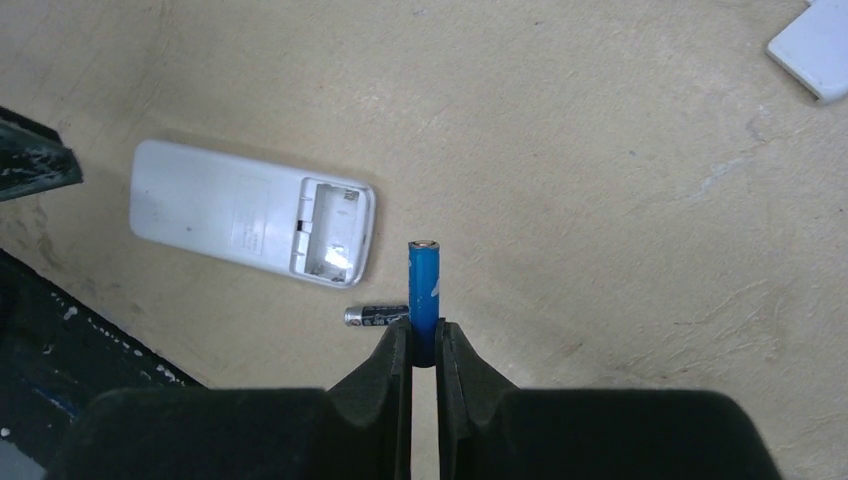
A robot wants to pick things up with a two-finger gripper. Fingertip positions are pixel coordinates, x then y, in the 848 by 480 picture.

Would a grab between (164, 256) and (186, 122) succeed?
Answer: No

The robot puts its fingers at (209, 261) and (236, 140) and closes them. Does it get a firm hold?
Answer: Yes

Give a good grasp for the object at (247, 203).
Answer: [[246, 278], [265, 138]]

